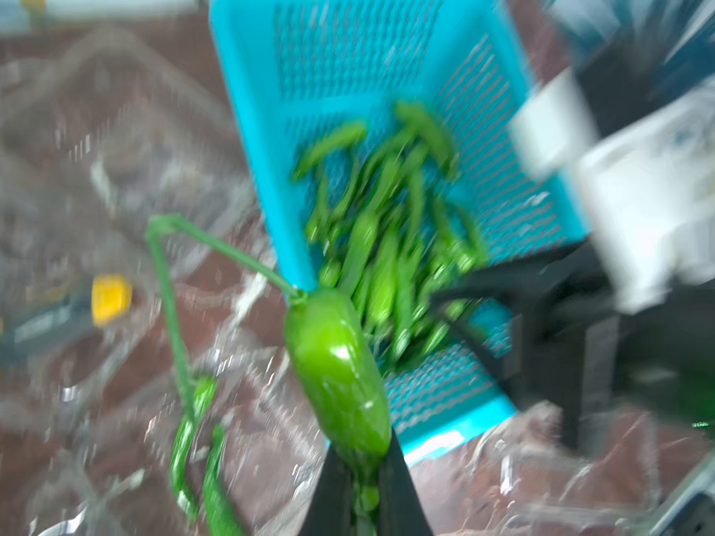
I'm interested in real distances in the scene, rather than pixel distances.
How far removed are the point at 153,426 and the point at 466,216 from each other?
35.9cm

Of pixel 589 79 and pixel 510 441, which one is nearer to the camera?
pixel 589 79

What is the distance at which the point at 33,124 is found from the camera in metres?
0.279

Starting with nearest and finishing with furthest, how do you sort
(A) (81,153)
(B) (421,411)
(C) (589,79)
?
(C) (589,79) → (B) (421,411) → (A) (81,153)

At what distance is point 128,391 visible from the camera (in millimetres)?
258

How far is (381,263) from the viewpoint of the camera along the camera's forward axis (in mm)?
293

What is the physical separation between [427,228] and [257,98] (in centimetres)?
20.6

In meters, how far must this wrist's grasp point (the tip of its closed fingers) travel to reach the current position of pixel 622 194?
0.130

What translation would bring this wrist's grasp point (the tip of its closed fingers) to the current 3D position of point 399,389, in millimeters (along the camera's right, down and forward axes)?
(35, 51, 171)

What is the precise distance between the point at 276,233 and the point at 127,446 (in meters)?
0.212

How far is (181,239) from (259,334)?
113 millimetres

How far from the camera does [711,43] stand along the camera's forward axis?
37.3 centimetres

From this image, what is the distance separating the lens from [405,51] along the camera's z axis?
32.5 centimetres

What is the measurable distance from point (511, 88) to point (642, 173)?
0.704ft

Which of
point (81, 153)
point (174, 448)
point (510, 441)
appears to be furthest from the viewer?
point (510, 441)

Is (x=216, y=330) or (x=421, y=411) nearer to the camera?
(x=421, y=411)

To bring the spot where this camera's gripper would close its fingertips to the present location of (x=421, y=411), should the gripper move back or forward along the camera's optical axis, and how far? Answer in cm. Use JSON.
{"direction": "forward", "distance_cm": 13.4}

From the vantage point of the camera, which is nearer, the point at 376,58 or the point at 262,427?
the point at 262,427

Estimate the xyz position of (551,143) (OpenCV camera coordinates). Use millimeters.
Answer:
(82, -49, 125)

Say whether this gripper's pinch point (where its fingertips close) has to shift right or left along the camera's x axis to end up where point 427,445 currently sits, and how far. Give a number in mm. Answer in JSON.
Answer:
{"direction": "right", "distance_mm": 45}

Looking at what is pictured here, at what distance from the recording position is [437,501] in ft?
0.978

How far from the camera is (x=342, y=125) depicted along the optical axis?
35.8cm

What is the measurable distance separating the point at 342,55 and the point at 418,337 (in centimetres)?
27.4

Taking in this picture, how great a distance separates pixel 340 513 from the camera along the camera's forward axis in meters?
0.063

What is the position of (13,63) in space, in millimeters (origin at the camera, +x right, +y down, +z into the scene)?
(-319, -178, 285)

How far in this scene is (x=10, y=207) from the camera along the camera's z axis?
263 millimetres

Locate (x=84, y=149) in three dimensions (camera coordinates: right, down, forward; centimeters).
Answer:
(-25.4, -10.4, 28.4)
